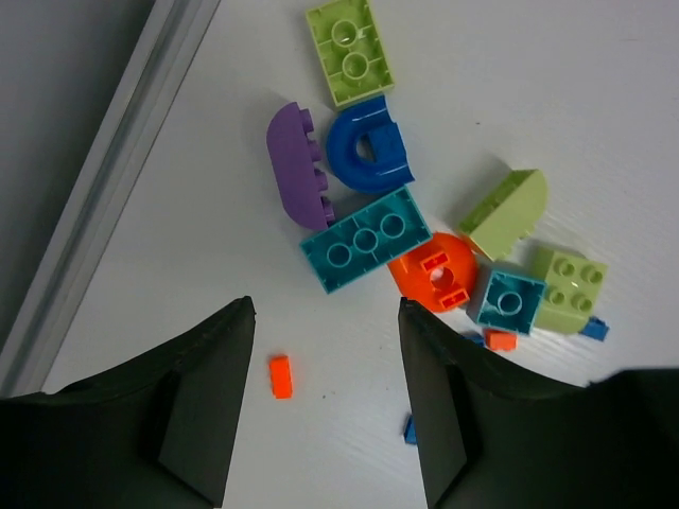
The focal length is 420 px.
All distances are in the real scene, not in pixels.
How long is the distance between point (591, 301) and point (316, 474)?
19.5 centimetres

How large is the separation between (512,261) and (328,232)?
110mm

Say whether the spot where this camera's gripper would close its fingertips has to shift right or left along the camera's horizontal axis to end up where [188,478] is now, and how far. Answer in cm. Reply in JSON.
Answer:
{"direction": "left", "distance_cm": 2.6}

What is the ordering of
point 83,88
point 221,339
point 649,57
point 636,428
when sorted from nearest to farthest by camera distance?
point 636,428
point 221,339
point 649,57
point 83,88

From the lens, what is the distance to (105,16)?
235mm

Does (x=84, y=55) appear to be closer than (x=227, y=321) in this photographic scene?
No

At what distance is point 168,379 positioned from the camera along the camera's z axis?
0.258ft

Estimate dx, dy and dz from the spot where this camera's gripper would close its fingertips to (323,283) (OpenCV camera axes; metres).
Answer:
(-0.004, -0.003, 0.073)

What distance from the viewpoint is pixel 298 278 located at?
24.4 cm

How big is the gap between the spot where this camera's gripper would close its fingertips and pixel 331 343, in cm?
10.7

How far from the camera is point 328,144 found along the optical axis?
22.1cm

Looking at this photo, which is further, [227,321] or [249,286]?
[249,286]

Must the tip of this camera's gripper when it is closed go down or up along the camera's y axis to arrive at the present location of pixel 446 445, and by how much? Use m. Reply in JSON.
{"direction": "down", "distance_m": 0.019}

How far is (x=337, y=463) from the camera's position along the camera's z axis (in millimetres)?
263

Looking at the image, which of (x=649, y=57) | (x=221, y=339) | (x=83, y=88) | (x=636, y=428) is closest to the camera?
(x=636, y=428)

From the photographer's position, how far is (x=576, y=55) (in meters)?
0.224

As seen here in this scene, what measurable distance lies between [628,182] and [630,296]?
67 millimetres

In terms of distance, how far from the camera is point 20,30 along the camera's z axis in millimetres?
206

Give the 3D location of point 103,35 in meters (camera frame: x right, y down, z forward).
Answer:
(-0.139, -0.127, 0.238)

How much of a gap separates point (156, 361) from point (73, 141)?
0.758 ft

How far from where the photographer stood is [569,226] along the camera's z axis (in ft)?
0.785

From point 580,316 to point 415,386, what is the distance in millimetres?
163

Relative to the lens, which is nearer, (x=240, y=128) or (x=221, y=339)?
(x=221, y=339)

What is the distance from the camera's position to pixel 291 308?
24.7 cm

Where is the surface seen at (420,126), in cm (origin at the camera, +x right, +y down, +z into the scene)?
(4.3, -7.1, 23.0)

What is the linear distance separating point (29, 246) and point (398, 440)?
263mm

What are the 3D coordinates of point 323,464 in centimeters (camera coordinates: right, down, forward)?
(-1.3, 13.4, 26.3)
